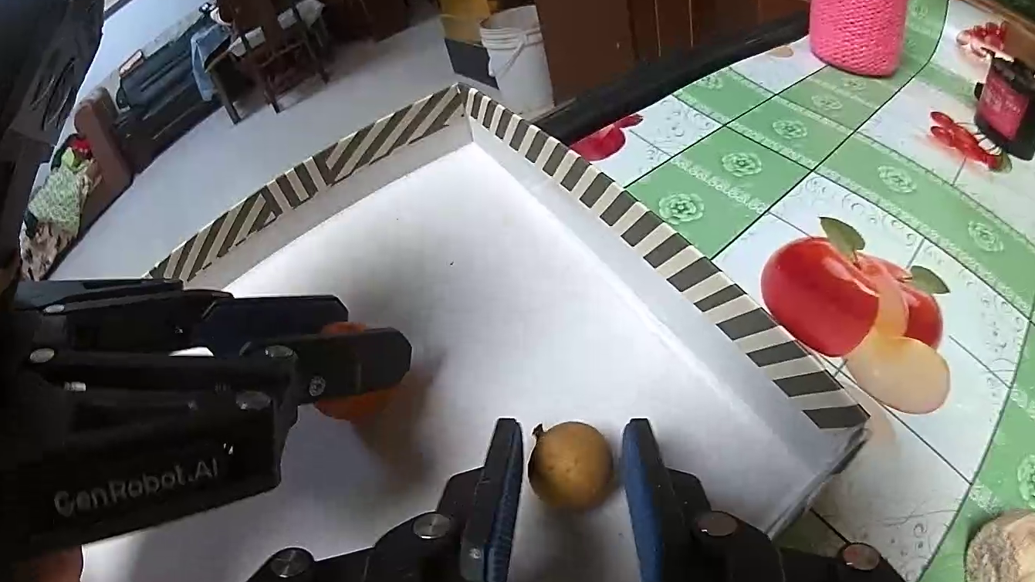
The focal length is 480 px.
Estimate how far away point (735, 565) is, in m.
0.06
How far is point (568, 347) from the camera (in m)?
0.16
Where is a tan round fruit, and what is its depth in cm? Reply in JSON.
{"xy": [570, 458], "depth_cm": 11.7}
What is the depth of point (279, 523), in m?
0.13
